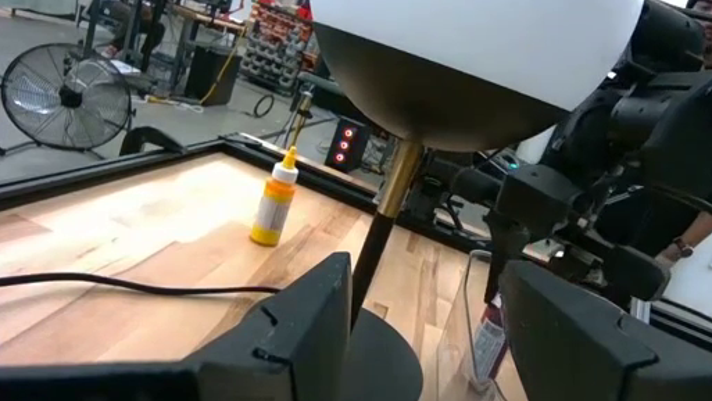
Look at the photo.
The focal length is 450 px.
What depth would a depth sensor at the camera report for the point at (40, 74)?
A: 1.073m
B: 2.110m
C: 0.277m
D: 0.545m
B
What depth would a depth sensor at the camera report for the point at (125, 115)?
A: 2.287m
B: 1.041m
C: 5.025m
A
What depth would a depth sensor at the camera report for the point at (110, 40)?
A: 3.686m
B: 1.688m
A
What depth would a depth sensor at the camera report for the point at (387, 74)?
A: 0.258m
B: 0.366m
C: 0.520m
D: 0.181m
A
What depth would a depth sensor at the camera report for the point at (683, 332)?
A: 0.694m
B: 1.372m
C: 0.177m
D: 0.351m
A
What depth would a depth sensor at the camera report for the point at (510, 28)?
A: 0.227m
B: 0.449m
A
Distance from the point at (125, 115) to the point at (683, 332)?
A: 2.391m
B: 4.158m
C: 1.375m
A
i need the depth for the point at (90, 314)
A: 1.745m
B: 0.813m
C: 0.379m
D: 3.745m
C
